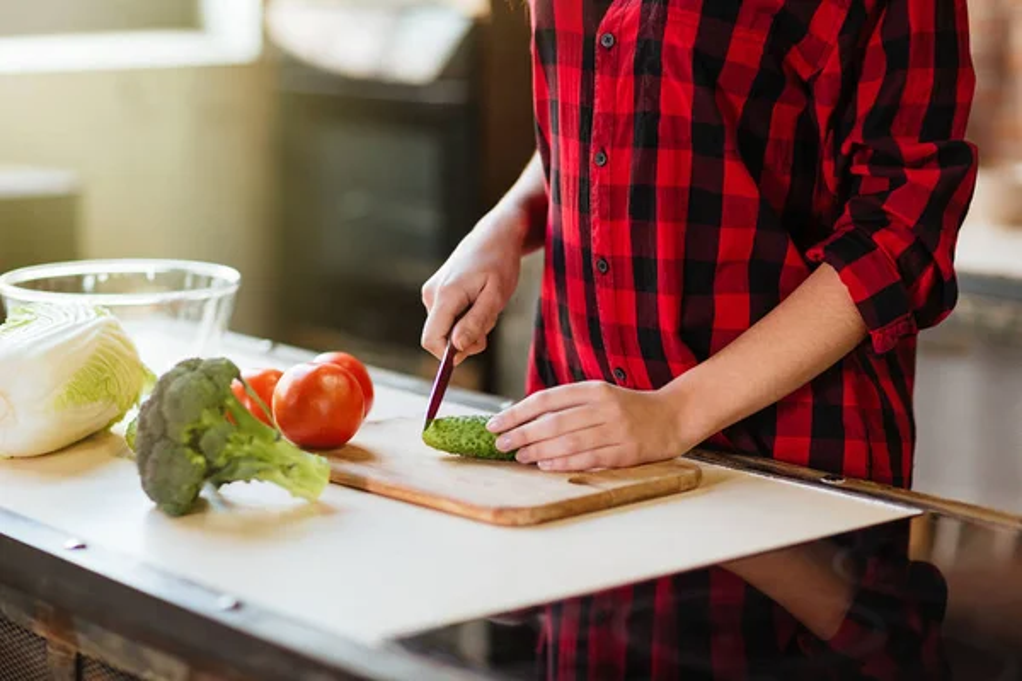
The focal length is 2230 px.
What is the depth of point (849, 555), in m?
1.621
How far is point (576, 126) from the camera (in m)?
1.982
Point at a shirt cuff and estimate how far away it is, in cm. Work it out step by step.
Pixel: (869, 285)
Edge pixels: (837, 232), (903, 337)
Span in pixels = sqrt((903 - 837)**2 + (337 - 232)**2) = 124 px
Physical span ~ 10.2 cm
Depth = focal length * physical span / span in pixels = 2230 * 10.2 / 124 = 183.4 cm
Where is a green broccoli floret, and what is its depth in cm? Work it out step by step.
Pixel: (213, 441)
Edge pixels: (138, 414), (329, 480)
Span in pixels = sqrt((329 - 138)**2 + (480 - 414)**2) = 202 px
Physical span ~ 15.2 cm
Depth = focal length * physical span / span in pixels = 2230 * 15.2 / 202 = 167.8 cm
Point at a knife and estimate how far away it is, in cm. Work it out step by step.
Pixel: (440, 382)
Edge pixels: (424, 429), (453, 334)
Span in pixels = sqrt((453 - 424)**2 + (429 - 334)**2) = 99 px
Physical span ~ 8.7 cm
Depth = focal length * physical span / span in pixels = 2230 * 8.7 / 99 = 196.0 cm
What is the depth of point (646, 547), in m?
1.632
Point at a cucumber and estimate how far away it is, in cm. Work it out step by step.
Pixel: (465, 438)
Edge pixels: (426, 428), (515, 452)
Span in pixels = sqrt((515 - 426)**2 + (452 - 428)**2) = 92 px
Physical span ~ 7.4 cm
Depth = focal length * physical span / span in pixels = 2230 * 7.4 / 92 = 179.4 cm
